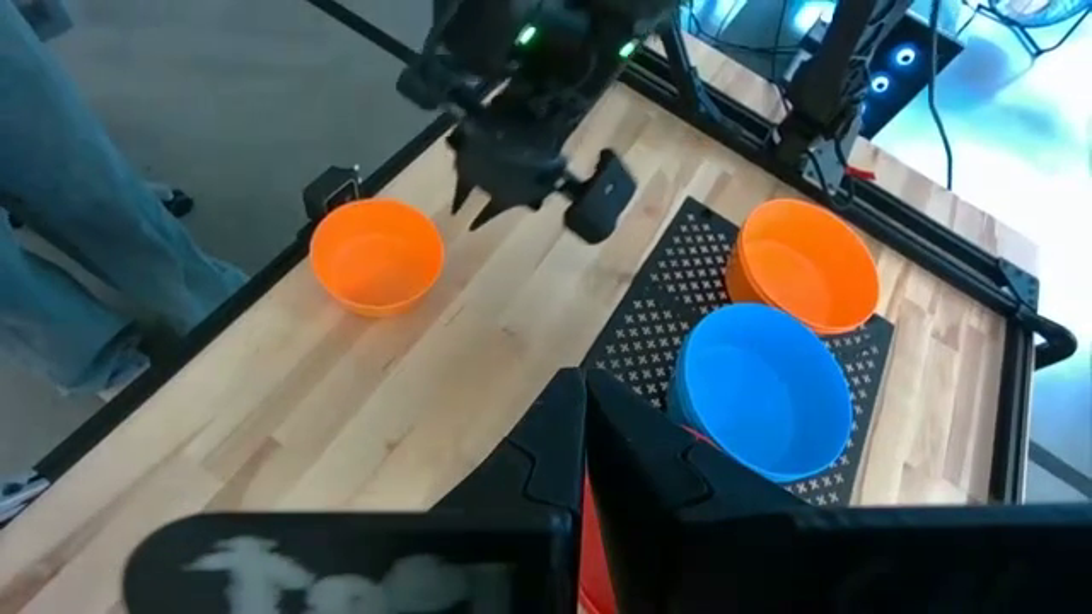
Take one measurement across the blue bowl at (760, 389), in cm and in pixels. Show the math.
Real size ~ 11.4 cm
Edges: (688, 336), (846, 444)
Size in the image = sqrt((846 - 688)**2 + (444 - 336)**2) = 191 px
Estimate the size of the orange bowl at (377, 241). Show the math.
Real size ~ 11.3 cm
Edges: (335, 212), (420, 297)
Size in the image = sqrt((420 - 335)**2 + (297 - 212)**2) = 120 px
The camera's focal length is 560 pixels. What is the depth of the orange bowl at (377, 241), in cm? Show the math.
Distance = focal length * real size / size in the image = 560 * 11.3 / 120 = 52.7 cm
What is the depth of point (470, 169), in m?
0.411
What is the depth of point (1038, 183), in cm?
251.9
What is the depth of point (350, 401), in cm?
48.6
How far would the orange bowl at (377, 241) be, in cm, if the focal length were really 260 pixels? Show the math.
Distance = focal length * real size / size in the image = 260 * 11.3 / 120 = 24.5 cm
